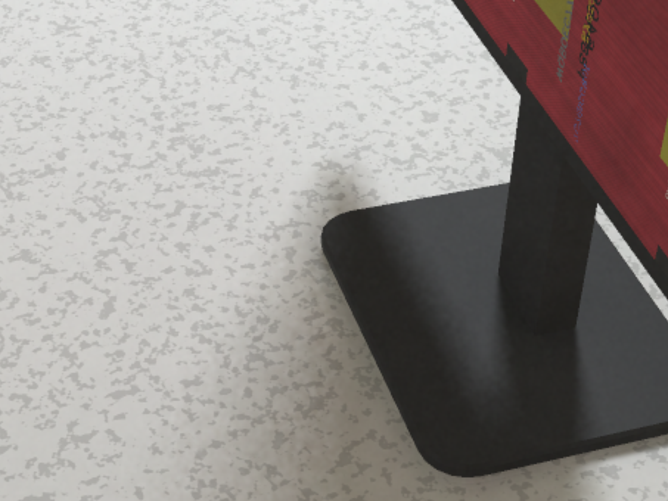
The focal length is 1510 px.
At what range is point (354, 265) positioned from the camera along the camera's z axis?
0.896 m

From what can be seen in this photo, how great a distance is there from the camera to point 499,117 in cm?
103.5

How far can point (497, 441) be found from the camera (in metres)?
0.792

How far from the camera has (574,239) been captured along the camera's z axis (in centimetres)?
81.4

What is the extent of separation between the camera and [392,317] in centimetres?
86.2

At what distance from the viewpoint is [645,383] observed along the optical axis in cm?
82.7

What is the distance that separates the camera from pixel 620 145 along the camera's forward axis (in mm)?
684

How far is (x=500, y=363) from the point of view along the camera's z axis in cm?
83.6

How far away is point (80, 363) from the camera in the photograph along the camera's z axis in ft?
2.760
